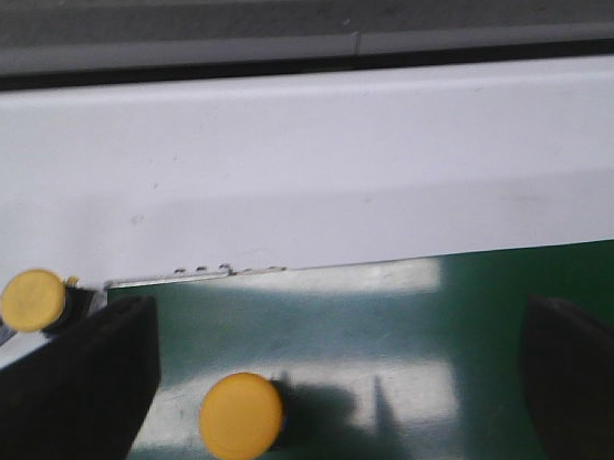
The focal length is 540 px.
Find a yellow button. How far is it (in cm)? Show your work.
Position in the image: (33, 298)
Edge pixels: (0, 300), (64, 300)
Size in the image = 64 - 0 = 64 px
Real size ≈ 3.7 cm
Depth = focal length * real size / size in the image = 540 * 3.7 / 64 = 31.2 cm
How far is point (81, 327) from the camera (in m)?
0.081
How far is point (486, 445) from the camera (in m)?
0.311
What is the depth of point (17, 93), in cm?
45.2
